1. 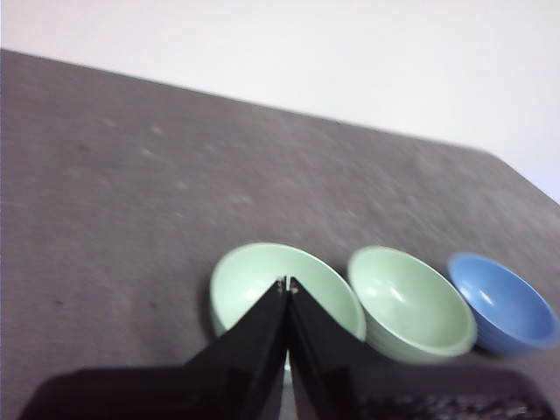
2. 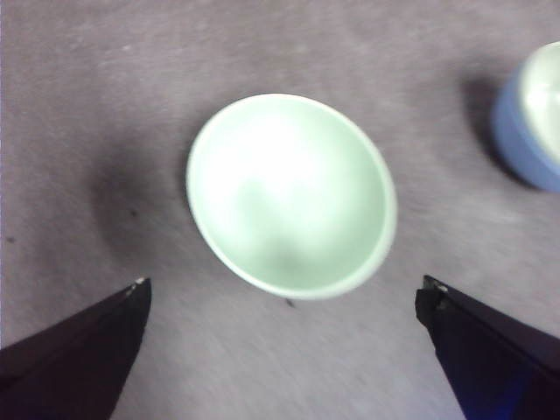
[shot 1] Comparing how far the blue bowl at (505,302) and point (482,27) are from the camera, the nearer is the blue bowl at (505,302).
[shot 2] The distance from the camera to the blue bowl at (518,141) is 0.345 m.
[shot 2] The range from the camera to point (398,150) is 0.360 m.
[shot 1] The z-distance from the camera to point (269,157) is 0.652 m.
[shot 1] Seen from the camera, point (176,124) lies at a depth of 0.633 m.
